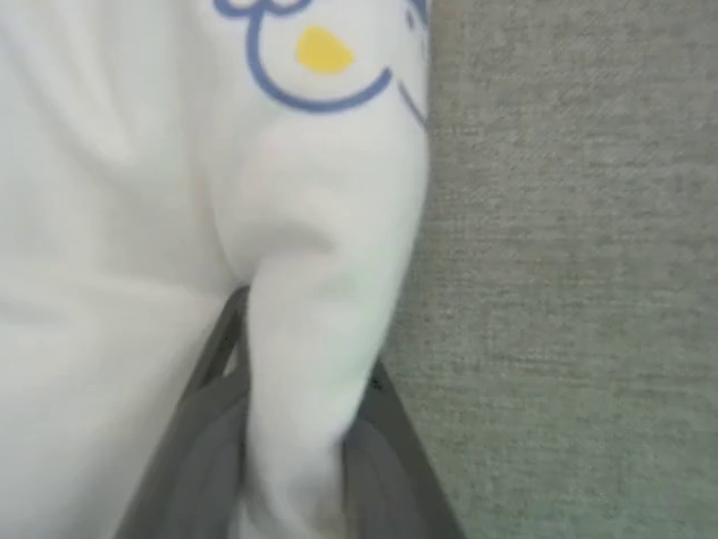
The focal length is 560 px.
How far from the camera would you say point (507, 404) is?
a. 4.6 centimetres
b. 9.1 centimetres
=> b
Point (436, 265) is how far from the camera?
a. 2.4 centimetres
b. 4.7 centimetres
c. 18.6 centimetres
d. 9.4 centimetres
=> d
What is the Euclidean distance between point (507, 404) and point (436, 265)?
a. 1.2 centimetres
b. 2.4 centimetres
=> b
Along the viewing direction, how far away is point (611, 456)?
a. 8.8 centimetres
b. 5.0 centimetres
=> a
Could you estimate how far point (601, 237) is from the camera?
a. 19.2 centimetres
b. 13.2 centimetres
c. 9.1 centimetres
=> c
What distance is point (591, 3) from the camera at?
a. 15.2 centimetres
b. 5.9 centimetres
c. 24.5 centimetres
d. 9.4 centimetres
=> d
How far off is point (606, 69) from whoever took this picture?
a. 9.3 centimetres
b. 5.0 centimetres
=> a
